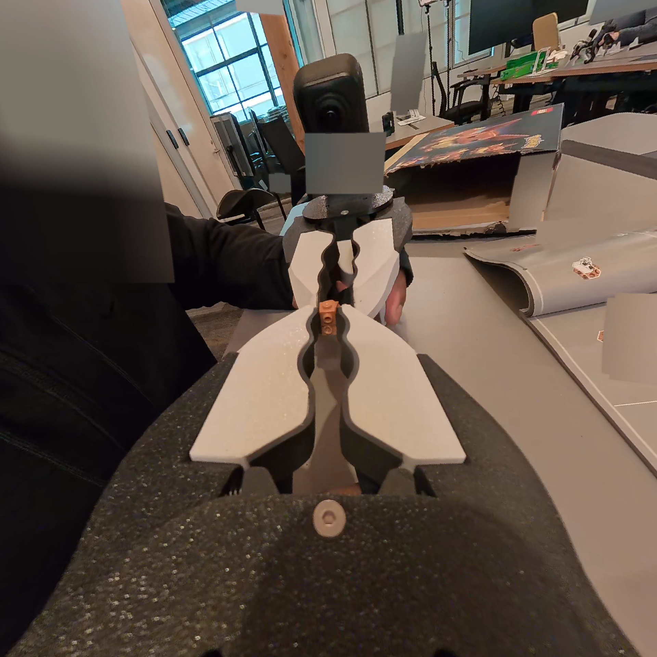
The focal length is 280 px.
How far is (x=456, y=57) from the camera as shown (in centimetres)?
427.8

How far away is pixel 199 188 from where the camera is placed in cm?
294.7

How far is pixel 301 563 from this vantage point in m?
0.044

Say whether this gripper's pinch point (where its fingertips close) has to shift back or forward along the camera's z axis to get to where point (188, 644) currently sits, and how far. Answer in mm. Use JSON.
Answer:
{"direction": "back", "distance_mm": 107}

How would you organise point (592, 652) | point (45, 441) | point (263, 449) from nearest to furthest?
1. point (592, 652)
2. point (263, 449)
3. point (45, 441)

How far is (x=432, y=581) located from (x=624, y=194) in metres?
0.526

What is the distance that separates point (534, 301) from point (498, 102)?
204.28 inches

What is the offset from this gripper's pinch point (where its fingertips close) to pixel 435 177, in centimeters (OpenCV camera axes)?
(23.0, -31.6, 44.9)

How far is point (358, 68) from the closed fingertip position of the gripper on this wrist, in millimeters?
153

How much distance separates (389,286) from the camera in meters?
0.159

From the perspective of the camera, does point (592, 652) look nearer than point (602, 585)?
Yes

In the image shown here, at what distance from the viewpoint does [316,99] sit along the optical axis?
6.96 inches

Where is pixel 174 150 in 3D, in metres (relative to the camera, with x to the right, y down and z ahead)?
(-1.483, -1.720, 2.657)

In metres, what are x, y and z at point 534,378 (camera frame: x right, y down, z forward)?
(0.153, 0.037, 0.205)

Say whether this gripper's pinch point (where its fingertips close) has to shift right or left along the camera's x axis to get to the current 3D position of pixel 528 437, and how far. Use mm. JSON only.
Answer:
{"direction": "right", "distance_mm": 129}

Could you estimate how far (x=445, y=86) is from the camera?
4061 mm

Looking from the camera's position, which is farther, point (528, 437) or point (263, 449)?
point (528, 437)

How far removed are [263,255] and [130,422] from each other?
22.5 cm

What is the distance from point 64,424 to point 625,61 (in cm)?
304.4

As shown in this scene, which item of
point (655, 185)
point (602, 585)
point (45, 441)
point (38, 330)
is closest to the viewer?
point (602, 585)

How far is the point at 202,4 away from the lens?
3.634m

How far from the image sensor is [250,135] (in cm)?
236.0

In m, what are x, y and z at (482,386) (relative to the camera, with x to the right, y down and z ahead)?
(0.118, 0.044, 0.211)

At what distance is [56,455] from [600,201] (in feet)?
1.986

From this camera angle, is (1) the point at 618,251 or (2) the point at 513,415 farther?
(1) the point at 618,251

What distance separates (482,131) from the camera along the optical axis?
1.615ft

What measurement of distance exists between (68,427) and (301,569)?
211 millimetres
